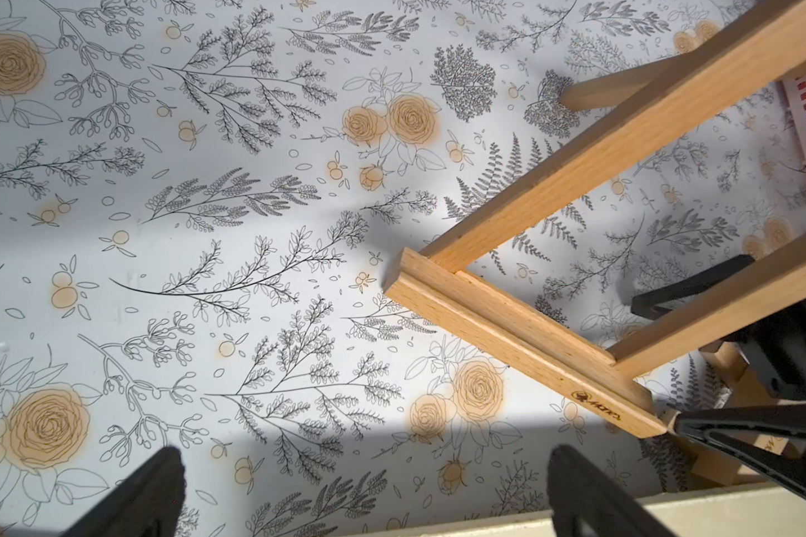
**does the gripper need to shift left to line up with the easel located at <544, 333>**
No.

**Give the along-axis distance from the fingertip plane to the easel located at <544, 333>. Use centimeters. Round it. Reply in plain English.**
That'd be 12 cm.

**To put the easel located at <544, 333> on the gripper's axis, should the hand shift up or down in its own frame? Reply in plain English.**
Move the gripper down.

